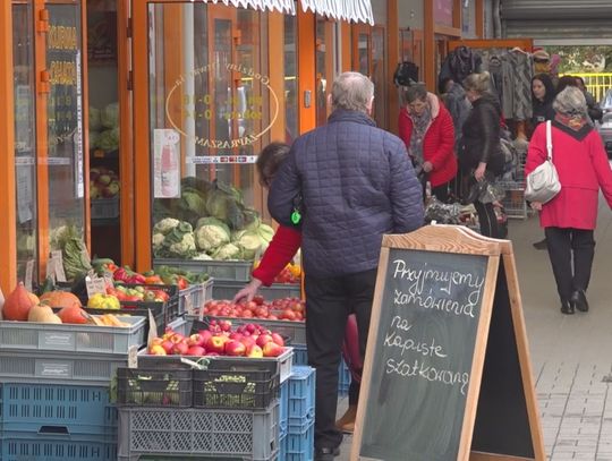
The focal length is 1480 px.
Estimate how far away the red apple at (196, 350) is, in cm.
635.2
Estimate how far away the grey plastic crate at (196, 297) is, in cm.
813.3
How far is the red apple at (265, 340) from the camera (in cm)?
651.2
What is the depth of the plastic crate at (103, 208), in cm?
976.6
